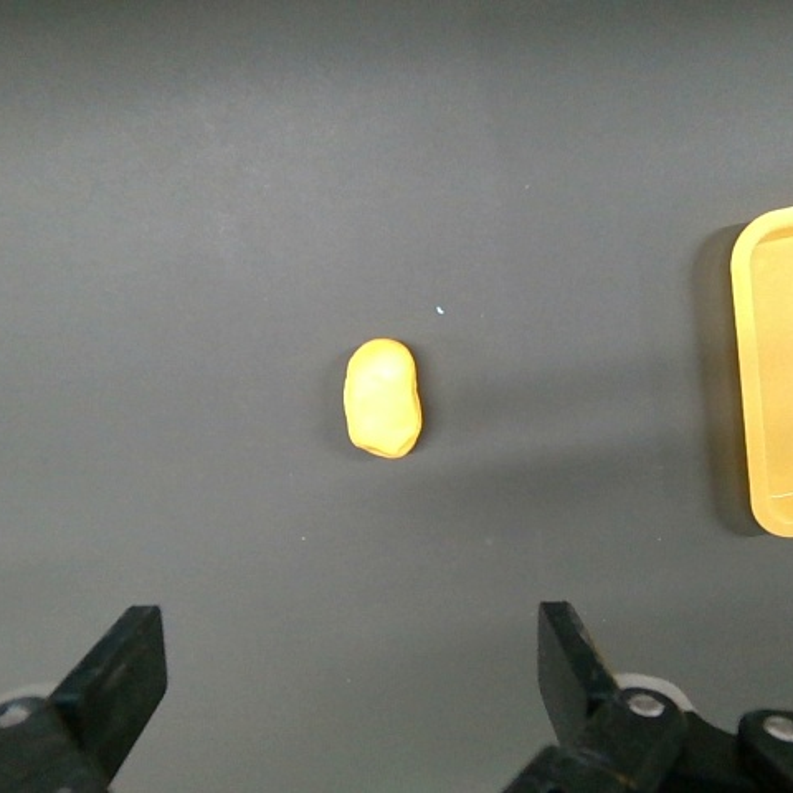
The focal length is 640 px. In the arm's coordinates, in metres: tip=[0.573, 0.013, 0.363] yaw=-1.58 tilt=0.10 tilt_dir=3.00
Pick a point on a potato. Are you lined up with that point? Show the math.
Potato: pixel (384, 400)
Spot straight below the gripper: (385, 406)
Error right in the picture: about -0.001 m
Error up in the picture: about 0.005 m
Picture right, in the arm's axes = (cos(yaw), sin(yaw)) = (cos(-1.58), sin(-1.58)) = (-0.009, -1.000)
Picture up, in the arm's axes = (-sin(yaw), cos(yaw)) = (1.000, -0.009)
Move = error right * picture right + error up * picture up = -0.001 * (-0.009, -1.000) + 0.005 * (1.000, -0.009) = (0.005, 0.001) m
Target = tip + move = (0.573, 0.013) + (0.005, 0.001) = (0.578, 0.014) m
Length of the move = sqrt(0.005^2 + 0.001^2) = 0.005 m
Lined up (within 0.02 m)? 0.005 < 0.02, so yes
